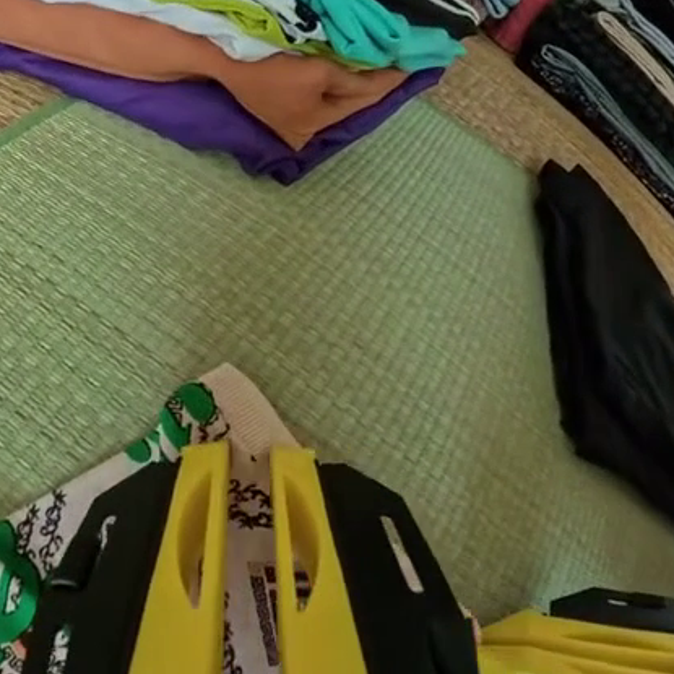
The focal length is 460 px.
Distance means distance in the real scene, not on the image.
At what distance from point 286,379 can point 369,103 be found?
30.1 centimetres

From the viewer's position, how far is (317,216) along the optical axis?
14.10 inches

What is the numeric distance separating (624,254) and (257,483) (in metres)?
0.489

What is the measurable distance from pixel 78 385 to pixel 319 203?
9.13 inches

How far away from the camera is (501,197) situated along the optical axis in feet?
1.639

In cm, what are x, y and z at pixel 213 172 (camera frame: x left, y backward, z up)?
(8.8, -34.1, 12.9)

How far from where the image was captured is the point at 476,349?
13.84 inches

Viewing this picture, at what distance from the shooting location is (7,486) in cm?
17.6

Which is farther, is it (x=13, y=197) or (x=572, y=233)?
(x=572, y=233)

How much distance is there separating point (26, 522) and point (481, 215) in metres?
0.460

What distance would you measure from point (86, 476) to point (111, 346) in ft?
0.251

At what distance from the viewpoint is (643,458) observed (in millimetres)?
344

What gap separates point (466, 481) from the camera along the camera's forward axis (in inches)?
11.23

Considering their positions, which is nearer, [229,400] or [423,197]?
[229,400]

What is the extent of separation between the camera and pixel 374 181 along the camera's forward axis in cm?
41.5

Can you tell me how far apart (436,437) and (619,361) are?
203mm

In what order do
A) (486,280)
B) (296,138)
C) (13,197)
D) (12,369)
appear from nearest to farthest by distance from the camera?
(12,369) < (13,197) < (296,138) < (486,280)

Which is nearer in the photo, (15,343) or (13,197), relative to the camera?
(15,343)

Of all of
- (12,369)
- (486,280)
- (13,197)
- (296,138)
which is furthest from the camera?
(486,280)

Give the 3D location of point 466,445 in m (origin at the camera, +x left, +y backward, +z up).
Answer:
(-0.089, -0.300, -0.069)

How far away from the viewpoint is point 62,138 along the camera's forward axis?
307mm

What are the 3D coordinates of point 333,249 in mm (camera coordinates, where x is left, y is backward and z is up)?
(1, -345, 65)

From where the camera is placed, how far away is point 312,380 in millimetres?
278
